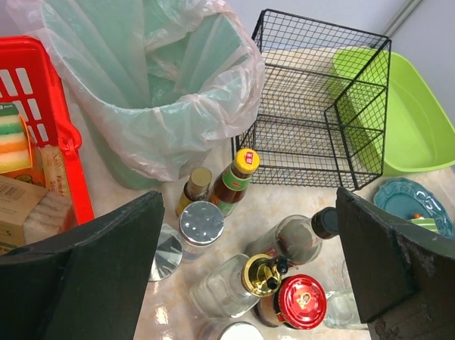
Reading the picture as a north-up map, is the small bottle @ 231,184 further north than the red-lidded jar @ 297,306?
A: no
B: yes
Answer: B
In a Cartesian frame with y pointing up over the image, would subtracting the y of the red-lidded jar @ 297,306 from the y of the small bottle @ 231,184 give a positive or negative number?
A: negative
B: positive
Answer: B
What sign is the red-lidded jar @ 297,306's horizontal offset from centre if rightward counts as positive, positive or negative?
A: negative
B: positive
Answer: B
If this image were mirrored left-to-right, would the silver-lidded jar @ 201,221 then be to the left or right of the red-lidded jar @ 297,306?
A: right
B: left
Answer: A
